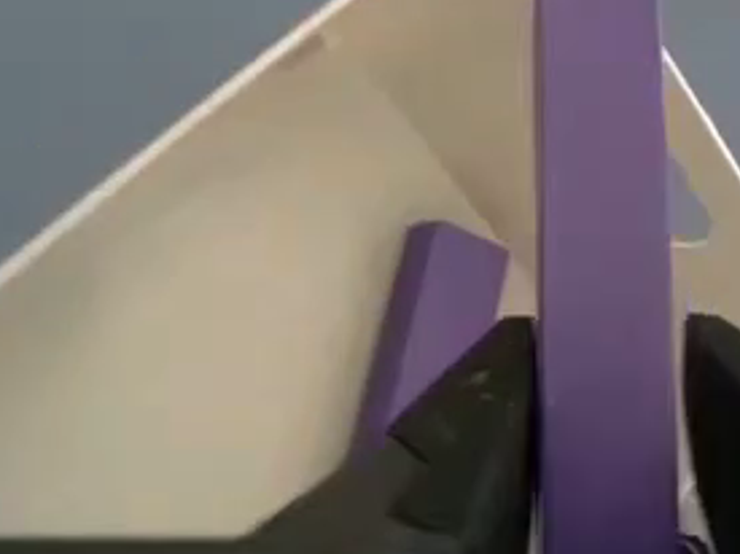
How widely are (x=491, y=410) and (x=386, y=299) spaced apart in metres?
0.141

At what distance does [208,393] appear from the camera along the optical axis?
0.195m

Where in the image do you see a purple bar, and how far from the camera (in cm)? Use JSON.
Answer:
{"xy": [598, 205], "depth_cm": 9.0}

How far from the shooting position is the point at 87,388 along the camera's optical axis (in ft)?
0.600

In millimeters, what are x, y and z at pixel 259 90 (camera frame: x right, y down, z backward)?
(-25, -43, -205)

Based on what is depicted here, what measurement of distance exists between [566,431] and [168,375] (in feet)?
0.398

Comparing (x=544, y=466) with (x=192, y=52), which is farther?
(x=192, y=52)

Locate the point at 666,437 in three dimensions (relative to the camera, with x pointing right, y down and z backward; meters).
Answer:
(0.029, 0.016, -0.084)

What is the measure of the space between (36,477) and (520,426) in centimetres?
12.4

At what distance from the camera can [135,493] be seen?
186 mm

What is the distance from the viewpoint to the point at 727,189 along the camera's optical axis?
17.8 centimetres

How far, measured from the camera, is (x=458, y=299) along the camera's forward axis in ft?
0.701

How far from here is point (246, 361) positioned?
200mm

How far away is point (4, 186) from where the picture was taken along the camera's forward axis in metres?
0.178

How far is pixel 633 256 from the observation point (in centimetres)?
8.8

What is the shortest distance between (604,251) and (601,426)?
18 mm

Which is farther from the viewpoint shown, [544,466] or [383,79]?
[383,79]

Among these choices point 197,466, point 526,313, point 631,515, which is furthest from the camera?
point 526,313
